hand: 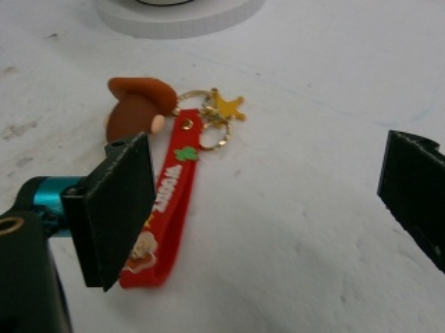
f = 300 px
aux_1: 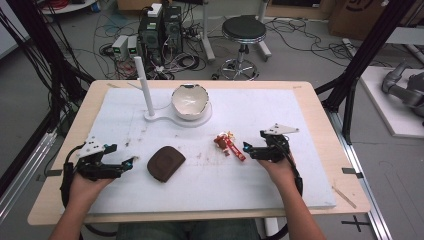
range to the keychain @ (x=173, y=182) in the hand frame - 15.8 cm
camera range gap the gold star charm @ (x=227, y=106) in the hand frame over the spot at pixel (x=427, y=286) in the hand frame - 7.4 cm
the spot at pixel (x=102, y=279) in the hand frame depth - 7.7 cm
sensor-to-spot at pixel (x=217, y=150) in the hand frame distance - 17.7 cm
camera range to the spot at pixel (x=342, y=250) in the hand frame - 13.5 cm
